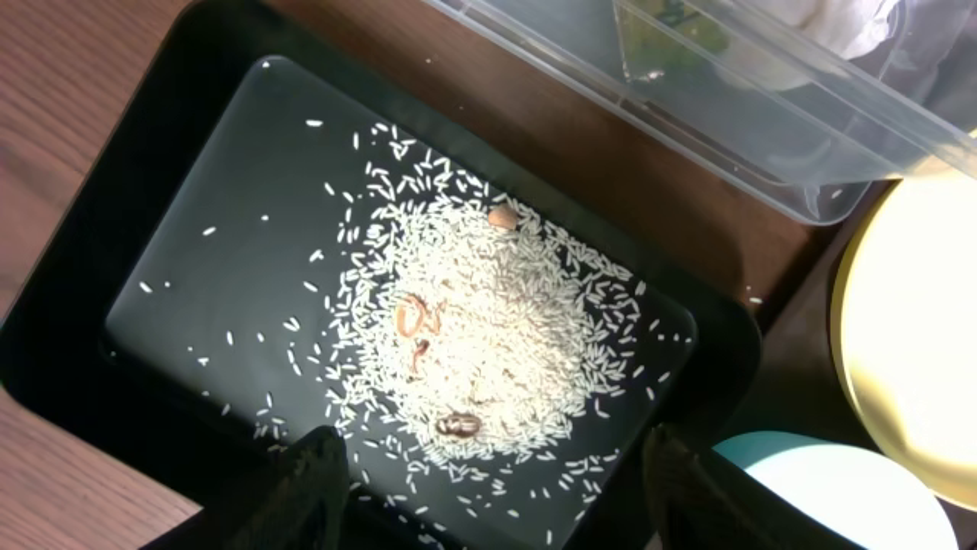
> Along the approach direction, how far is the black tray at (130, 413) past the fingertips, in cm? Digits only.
9.9
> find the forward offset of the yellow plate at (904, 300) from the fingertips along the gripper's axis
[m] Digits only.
0.140
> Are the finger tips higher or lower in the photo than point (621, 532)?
higher
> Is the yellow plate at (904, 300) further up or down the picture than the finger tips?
up
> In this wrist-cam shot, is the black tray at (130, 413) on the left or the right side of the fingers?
left
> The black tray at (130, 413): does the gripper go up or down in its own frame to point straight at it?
down
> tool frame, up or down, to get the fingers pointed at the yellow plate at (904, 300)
down
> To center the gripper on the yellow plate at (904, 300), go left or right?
right
